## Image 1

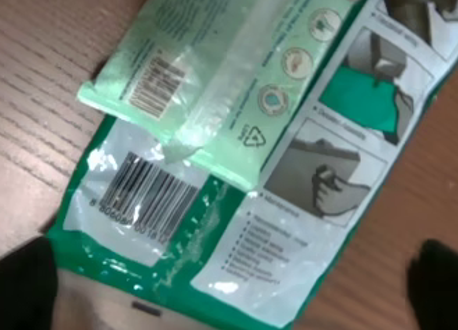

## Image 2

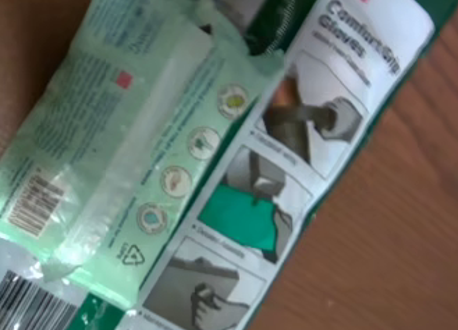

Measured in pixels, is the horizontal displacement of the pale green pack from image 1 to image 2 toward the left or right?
left
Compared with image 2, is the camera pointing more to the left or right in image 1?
left
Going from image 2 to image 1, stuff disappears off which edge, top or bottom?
top
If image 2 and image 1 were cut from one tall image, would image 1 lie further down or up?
down
